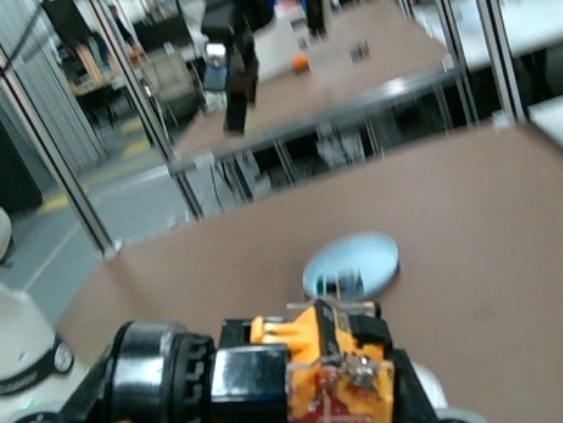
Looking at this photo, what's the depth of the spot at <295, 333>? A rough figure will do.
14 centimetres
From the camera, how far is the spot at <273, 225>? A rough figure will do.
136 centimetres
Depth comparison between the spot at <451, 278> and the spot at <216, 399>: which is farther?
the spot at <451, 278>
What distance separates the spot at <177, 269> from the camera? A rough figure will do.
134 centimetres
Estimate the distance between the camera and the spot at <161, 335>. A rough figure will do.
14 centimetres
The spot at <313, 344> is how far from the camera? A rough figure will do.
13 centimetres
